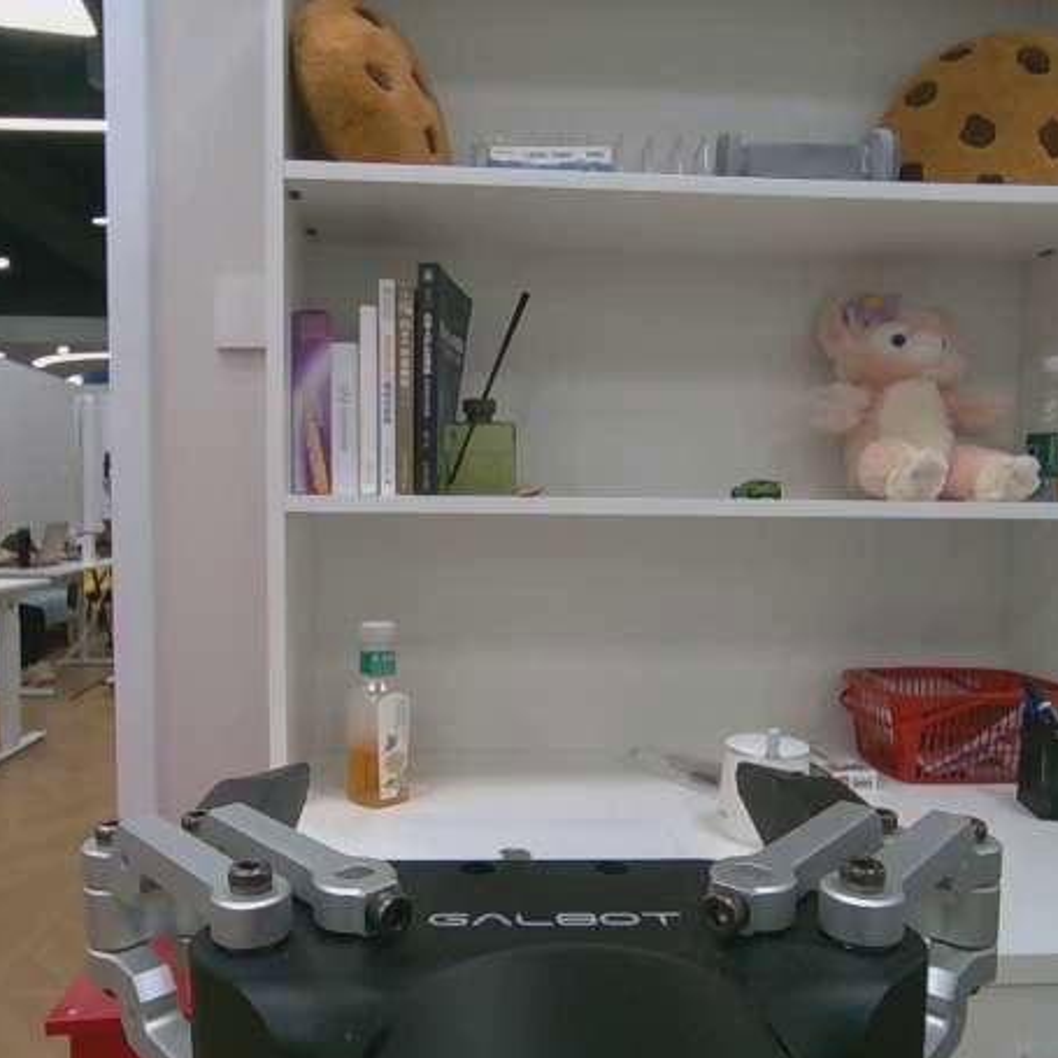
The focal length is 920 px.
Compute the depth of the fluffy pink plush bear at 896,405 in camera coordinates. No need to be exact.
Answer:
Maybe 112 cm.
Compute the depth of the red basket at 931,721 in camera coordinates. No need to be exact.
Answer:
Maybe 108 cm.
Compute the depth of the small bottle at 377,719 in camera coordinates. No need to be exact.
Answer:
Maybe 100 cm.
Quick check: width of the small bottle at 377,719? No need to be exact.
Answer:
Close to 7 cm.
